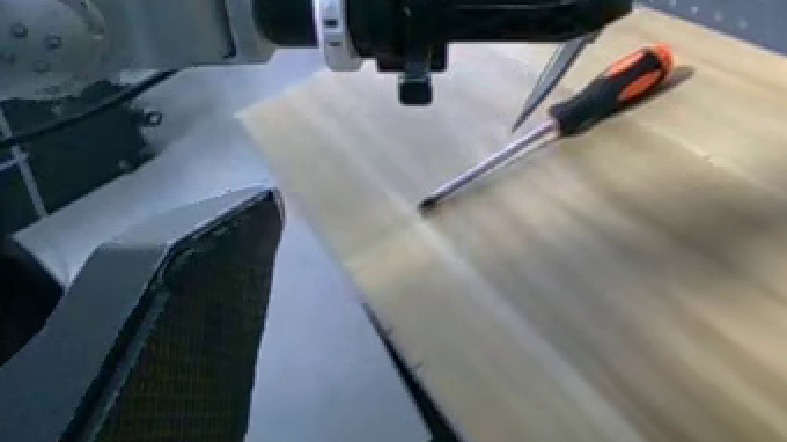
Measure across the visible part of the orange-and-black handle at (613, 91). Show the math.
Actual size ≈ 8.9 cm
Opposite edges: (557, 129), (671, 53)
Apparent size = √((671 − 557)² + (129 − 53)²) = 137 px
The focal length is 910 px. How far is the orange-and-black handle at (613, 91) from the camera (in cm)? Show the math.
Depth = focal length × actual size ÷ apparent size = 910 × 8.9 ÷ 137 = 59.1 cm
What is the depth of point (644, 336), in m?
0.40
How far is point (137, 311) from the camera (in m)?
0.07
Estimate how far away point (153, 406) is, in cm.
6.9
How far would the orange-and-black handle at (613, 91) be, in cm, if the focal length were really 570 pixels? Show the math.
Depth = focal length × actual size ÷ apparent size = 570 × 8.9 ÷ 137 = 37.0 cm
